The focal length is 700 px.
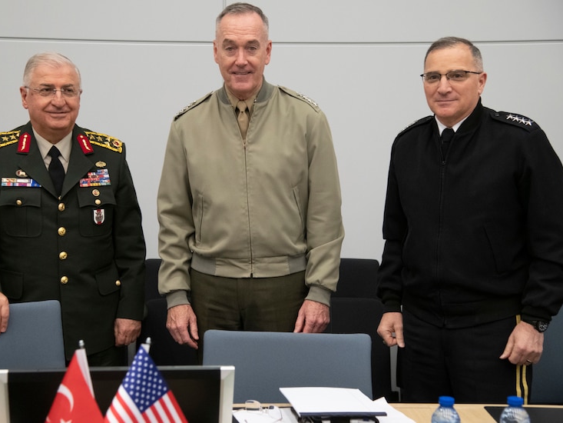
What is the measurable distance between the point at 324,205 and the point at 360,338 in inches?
22.4

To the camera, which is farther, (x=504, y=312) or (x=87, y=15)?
(x=87, y=15)

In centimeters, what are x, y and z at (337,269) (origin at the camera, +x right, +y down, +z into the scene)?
(21, 22, 260)

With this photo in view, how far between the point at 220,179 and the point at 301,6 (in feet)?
6.25

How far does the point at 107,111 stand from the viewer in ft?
13.5

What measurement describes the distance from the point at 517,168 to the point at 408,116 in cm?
197

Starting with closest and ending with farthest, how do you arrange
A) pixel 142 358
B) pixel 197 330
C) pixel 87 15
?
1. pixel 142 358
2. pixel 197 330
3. pixel 87 15

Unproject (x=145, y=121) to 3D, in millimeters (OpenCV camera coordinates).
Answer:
(-808, -532, 4131)

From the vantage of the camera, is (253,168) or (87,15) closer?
(253,168)

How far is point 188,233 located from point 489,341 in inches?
45.0

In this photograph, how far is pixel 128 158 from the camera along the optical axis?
13.6 ft

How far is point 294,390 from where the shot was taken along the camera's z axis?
6.36 feet

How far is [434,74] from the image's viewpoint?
236 centimetres

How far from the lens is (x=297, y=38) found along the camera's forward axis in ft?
13.5

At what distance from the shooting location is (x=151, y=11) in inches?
159

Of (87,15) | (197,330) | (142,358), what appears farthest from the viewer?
(87,15)

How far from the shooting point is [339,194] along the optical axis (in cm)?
265

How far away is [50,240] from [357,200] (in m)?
2.14

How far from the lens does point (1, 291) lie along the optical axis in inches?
99.7

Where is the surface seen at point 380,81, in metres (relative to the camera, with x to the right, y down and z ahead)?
(0.59, -0.78, 4.17)

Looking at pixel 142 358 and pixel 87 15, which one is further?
pixel 87 15

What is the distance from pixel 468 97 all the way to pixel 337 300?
4.63 feet

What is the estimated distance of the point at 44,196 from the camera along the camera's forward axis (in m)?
2.59
